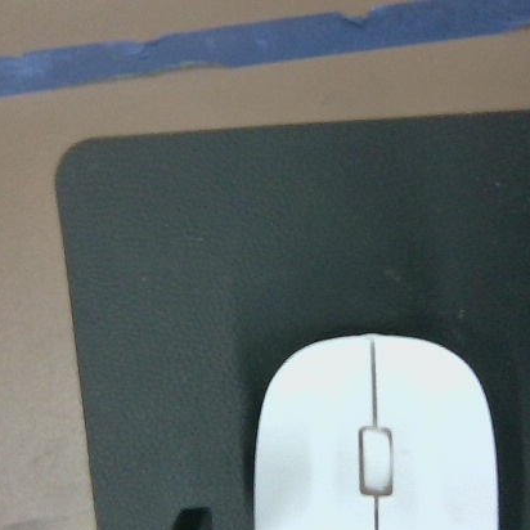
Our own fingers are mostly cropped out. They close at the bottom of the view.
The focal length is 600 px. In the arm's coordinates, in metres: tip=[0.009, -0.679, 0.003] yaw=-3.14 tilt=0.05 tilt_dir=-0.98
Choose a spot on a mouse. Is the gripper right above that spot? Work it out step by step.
Mouse: pixel (377, 479)
Where the gripper would land: (370, 524)
Gap right in the picture ≈ 0.001 m
Gap up in the picture ≈ 0.018 m
Picture right, in the arm's axes = (cos(yaw), sin(yaw)) = (cos(-3.14), sin(-3.14)) = (-1.000, -0.002)
Picture up, in the arm's axes = (-sin(yaw), cos(yaw)) = (0.002, -1.000)
Move = gap right × picture right + gap up × picture up = 0.001 × (-1.000, -0.002) + 0.018 × (0.002, -1.000) = (-0.001, -0.018) m
Goal = tip + move = (0.009, -0.679) + (-0.001, -0.018) = (0.008, -0.697) m
Length of the move = √((-0.001)² + (-0.018)²) = 0.018 m
Lined up (within 0.02 m)? 0.018 < 0.02, so yes
